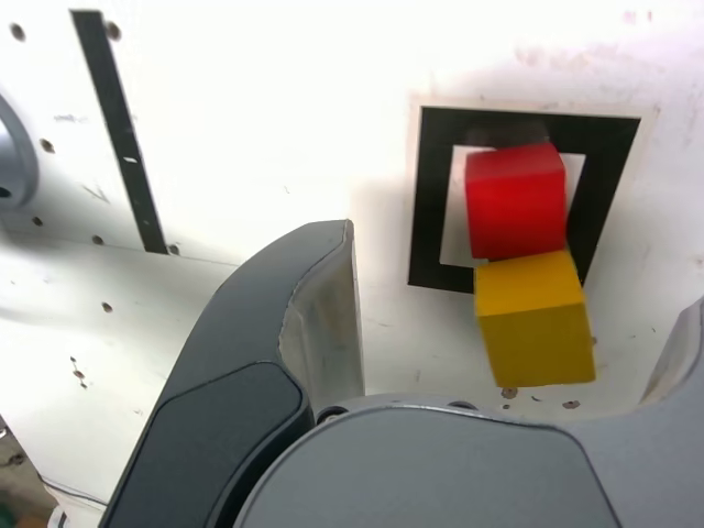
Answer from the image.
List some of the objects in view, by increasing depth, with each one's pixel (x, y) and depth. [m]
1. yellow cube: [531, 316], 0.165 m
2. red cube: [515, 197], 0.179 m

